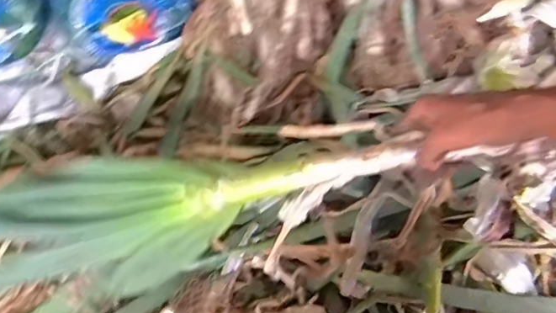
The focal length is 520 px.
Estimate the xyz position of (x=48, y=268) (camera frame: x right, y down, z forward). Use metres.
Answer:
(-0.282, 0.138, 0.625)

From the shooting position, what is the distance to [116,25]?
0.897 meters

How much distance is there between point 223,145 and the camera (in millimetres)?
869

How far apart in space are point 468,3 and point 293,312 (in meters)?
0.501

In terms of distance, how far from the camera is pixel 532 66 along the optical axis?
2.593 ft

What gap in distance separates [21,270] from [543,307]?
66.8 centimetres

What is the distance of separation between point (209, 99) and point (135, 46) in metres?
0.190

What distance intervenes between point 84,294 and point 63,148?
1.181 ft

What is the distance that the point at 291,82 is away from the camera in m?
0.897

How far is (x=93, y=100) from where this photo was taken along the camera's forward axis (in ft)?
3.069

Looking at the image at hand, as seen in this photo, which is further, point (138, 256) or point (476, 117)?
point (138, 256)

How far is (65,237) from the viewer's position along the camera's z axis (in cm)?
61.6

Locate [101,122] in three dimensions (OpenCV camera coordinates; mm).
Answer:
(-317, -61, 913)

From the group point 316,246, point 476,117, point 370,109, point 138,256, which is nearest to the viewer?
point 476,117

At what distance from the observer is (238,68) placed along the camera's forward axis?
2.928 feet

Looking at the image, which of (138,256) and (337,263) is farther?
(337,263)

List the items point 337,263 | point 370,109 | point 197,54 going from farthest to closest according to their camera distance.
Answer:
point 197,54
point 370,109
point 337,263

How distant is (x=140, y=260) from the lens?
59.1 centimetres

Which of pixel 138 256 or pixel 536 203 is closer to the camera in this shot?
pixel 138 256

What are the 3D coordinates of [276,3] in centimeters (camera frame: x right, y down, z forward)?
(-0.3, -26.2, 88.3)

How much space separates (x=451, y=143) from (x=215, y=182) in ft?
0.791

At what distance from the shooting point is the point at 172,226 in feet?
1.889
